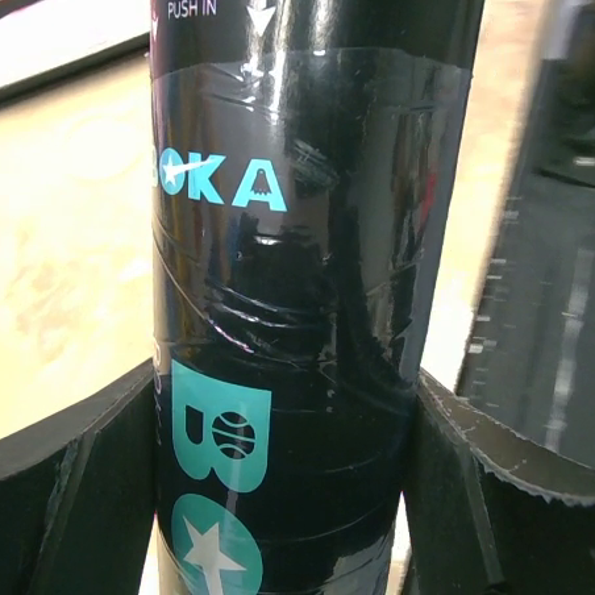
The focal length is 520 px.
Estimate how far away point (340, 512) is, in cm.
10.0
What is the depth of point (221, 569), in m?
0.103
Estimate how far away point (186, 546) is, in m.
0.107
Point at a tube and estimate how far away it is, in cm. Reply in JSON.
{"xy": [311, 80], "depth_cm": 7.7}
